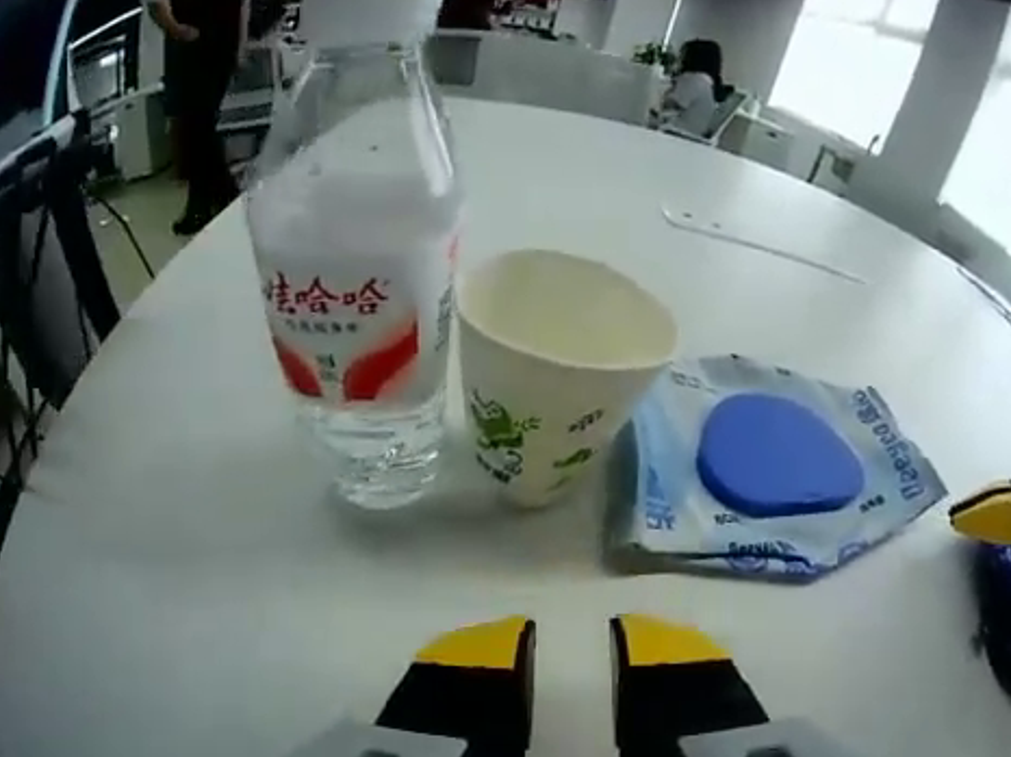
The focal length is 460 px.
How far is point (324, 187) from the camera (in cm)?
7.8
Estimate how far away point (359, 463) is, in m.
0.141
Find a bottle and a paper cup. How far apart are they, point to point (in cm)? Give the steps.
Bottle: pixel (354, 204), depth: about 8.2 cm
Paper cup: pixel (567, 341), depth: about 16.6 cm
Difference in the image plane: about 4.8 cm
Depth difference = 16.6 - 8.2 = 8.4 cm
Distance = sqrt(difference in the image plane^2 + depth difference^2) = sqrt(4.8^2 + 8.4^2) = 9.7 cm
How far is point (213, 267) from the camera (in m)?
0.247
